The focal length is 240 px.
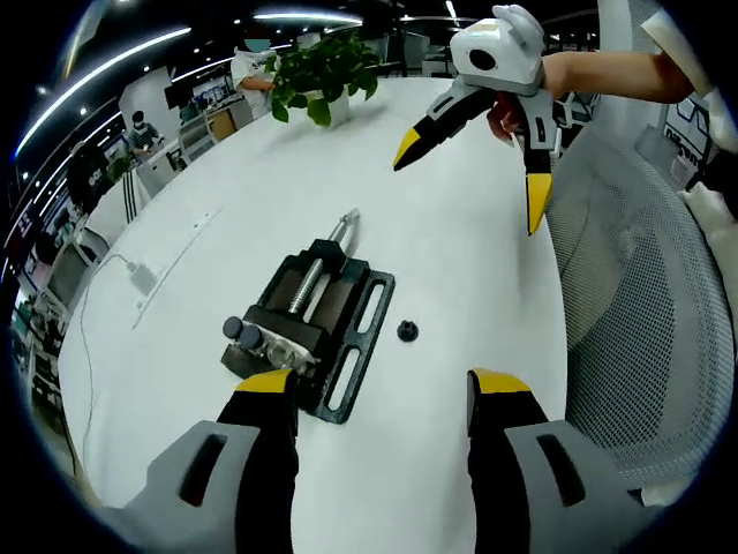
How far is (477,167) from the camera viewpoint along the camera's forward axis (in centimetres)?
38.3

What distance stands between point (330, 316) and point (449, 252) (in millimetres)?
149

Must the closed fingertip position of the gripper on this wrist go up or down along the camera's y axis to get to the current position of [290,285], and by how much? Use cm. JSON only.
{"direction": "up", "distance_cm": 4.3}

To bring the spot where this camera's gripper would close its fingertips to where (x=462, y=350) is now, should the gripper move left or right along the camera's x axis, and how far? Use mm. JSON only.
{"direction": "right", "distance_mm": 69}

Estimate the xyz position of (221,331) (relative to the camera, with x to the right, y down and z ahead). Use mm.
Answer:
(-178, 71, 230)

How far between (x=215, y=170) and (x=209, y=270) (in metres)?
0.499

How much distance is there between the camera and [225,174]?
0.535m

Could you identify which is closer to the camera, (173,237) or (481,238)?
(481,238)

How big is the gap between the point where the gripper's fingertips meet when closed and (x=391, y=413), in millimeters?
76

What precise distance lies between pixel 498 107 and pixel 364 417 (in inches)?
12.73

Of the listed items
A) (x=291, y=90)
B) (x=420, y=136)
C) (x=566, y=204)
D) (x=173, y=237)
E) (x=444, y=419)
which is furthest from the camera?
(x=291, y=90)

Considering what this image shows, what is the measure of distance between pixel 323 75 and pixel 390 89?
68.6 cm

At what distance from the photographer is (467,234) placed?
0.281 metres

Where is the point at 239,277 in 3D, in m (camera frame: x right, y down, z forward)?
(-0.181, 0.011, 0.281)

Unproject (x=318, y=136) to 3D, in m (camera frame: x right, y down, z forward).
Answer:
(-0.163, -0.361, 0.582)

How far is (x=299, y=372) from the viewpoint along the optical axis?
161 mm

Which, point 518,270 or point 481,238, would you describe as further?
point 481,238

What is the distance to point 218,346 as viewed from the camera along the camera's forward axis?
0.218 m

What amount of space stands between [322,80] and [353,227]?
50.0cm

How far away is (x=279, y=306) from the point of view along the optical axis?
0.212 metres

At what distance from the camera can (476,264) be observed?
0.250 meters

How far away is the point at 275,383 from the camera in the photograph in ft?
0.285

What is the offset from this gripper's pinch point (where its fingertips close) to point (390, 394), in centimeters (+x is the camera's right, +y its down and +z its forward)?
(0.6, 4.2, 6.3)

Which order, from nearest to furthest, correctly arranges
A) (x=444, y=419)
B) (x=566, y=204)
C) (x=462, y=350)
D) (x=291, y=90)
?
(x=444, y=419) < (x=462, y=350) < (x=566, y=204) < (x=291, y=90)

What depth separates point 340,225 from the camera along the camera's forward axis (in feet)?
0.844

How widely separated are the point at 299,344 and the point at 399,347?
0.086 meters

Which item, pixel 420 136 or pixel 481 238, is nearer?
pixel 420 136
